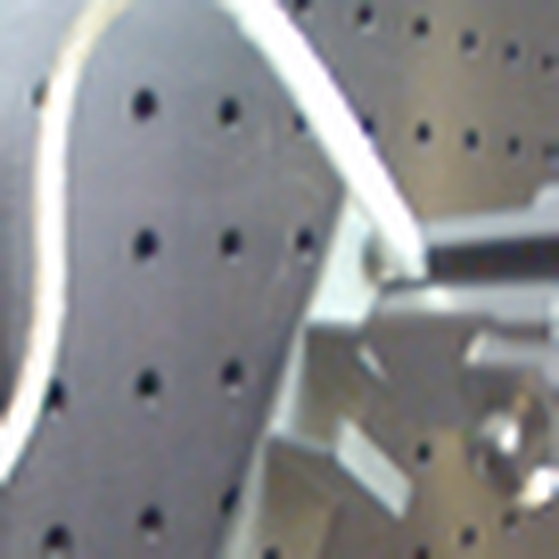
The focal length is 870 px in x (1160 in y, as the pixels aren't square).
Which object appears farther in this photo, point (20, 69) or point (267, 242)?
point (267, 242)

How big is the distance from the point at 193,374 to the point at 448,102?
0.113 metres

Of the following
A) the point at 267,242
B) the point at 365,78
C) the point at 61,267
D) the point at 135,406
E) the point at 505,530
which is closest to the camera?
the point at 61,267

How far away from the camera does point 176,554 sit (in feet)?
0.668

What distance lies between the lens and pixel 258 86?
0.218 metres

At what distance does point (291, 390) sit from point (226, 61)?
6.5 cm

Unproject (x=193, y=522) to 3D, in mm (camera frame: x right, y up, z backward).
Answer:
(-21, -44, -207)

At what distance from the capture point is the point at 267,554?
0.224m

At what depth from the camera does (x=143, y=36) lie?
195 millimetres

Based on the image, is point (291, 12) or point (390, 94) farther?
point (390, 94)

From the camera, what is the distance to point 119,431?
19.3cm

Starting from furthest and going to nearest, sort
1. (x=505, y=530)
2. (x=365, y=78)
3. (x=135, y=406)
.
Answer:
(x=505, y=530), (x=365, y=78), (x=135, y=406)

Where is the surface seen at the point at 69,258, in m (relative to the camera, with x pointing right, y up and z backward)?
(-0.045, 0.003, -0.184)

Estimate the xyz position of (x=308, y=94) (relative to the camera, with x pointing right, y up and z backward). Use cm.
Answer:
(0.4, 2.1, -12.8)

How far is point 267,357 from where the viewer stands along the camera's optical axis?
0.724 ft

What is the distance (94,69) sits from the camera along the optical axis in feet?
0.614

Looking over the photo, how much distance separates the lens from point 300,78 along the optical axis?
0.421 ft

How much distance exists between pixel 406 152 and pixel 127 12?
9.7cm

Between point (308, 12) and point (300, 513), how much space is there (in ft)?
0.329

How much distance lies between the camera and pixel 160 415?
20.0 cm

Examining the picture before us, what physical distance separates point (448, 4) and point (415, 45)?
2.1 cm

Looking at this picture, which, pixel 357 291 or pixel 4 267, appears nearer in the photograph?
pixel 4 267
